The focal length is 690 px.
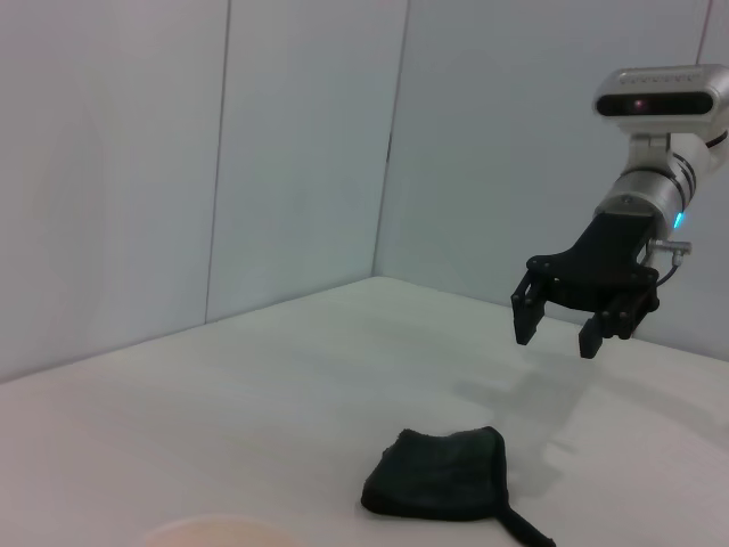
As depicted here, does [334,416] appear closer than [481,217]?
Yes

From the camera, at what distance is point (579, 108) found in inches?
36.49

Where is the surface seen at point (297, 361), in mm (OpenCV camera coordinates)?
(-59, 85, 693)

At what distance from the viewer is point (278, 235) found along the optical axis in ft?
2.773

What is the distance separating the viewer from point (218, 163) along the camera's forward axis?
28.37 inches

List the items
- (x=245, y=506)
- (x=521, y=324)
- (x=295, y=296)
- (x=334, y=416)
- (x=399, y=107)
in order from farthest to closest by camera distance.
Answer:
(x=399, y=107) → (x=295, y=296) → (x=334, y=416) → (x=521, y=324) → (x=245, y=506)

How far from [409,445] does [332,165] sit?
478mm

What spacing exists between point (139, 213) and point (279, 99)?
229mm

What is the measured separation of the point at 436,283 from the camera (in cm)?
105.9

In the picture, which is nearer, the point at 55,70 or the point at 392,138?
the point at 55,70

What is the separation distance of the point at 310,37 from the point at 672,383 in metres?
0.568

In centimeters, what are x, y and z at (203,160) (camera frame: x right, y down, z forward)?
(-15.5, -11.7, 70.2)

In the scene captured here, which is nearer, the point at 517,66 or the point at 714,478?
the point at 714,478

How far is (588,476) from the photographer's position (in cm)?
54.0

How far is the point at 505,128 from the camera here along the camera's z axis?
3.194 feet

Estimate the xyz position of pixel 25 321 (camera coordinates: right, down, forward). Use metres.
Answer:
(-0.270, 0.037, 0.571)

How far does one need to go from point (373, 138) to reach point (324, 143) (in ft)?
0.433

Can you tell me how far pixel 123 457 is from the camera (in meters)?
0.481

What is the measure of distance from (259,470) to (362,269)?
603mm

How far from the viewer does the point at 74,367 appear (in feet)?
2.012

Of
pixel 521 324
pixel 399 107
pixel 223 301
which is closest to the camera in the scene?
pixel 521 324

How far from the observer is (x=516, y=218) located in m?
0.986

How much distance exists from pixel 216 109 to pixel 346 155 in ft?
0.897
